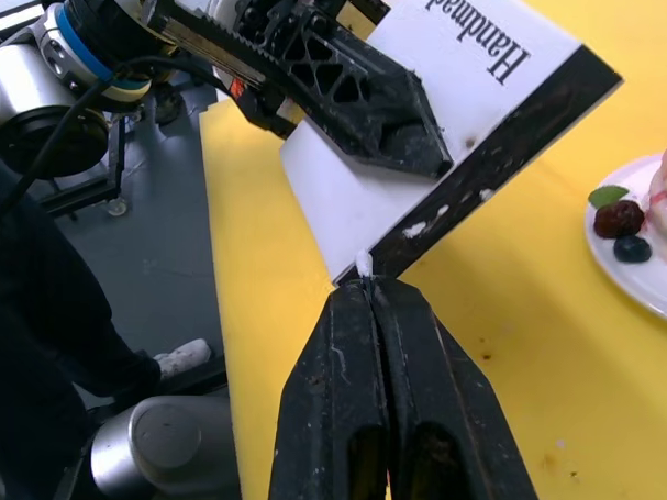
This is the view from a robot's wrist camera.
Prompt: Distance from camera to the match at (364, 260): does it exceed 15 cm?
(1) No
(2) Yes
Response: 1

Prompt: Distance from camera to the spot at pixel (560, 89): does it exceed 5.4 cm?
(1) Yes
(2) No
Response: 1

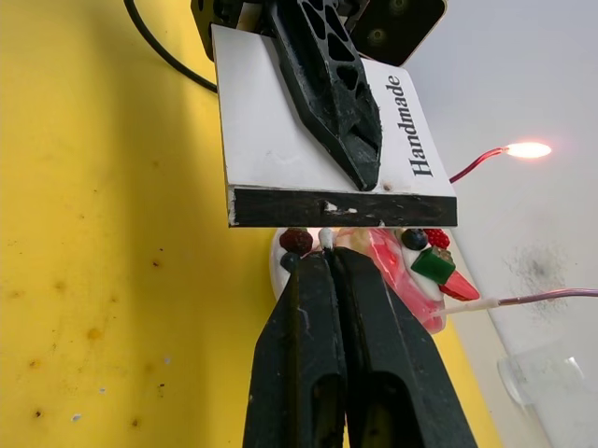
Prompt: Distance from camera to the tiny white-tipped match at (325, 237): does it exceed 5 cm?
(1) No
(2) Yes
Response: 2

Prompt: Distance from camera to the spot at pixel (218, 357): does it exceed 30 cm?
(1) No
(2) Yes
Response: 1

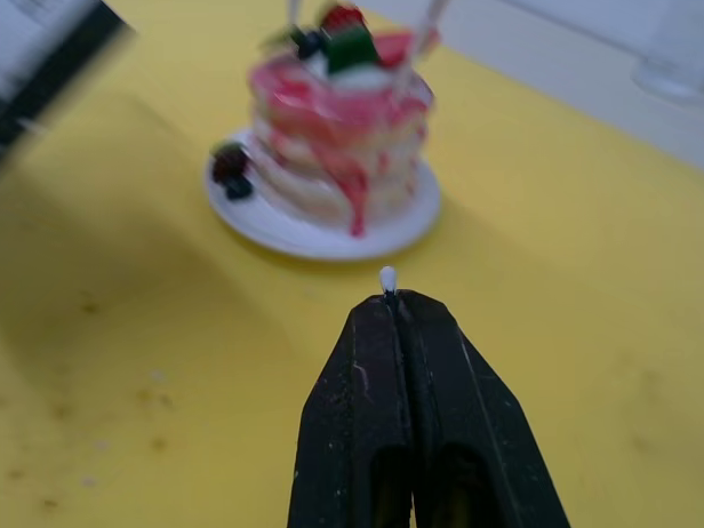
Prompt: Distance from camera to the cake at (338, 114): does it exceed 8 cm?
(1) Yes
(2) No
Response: 1

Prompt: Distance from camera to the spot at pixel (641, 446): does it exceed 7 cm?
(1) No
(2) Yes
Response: 2

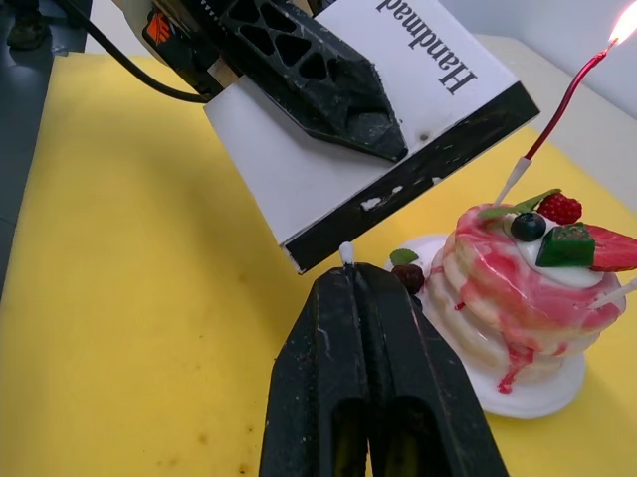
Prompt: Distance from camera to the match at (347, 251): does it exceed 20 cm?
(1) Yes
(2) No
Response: 2

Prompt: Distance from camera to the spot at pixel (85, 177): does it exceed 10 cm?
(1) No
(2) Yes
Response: 2

